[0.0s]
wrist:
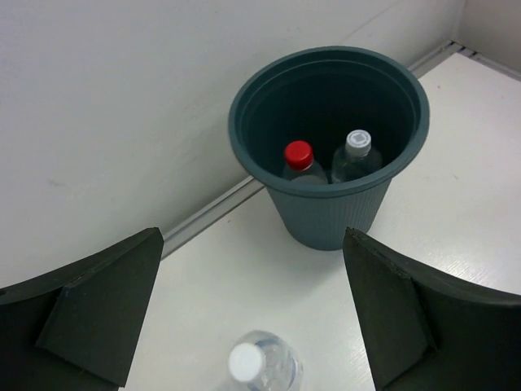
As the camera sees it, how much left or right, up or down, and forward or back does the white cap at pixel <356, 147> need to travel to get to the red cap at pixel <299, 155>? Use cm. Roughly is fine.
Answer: left 7 centimeters, then down 1 centimeter, then back 3 centimeters
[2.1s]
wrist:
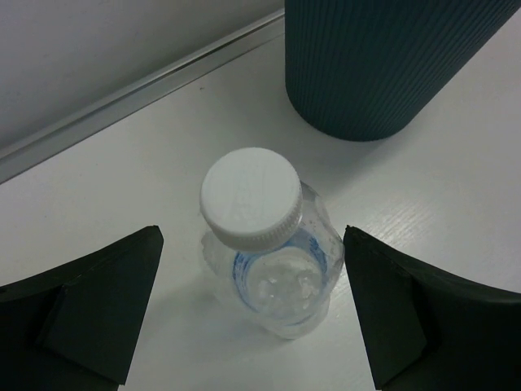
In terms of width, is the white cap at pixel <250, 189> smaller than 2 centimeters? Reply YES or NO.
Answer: NO
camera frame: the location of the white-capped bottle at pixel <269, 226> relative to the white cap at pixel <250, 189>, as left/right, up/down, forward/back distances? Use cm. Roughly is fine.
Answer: right 1 centimeter, then down 1 centimeter, then back 1 centimeter
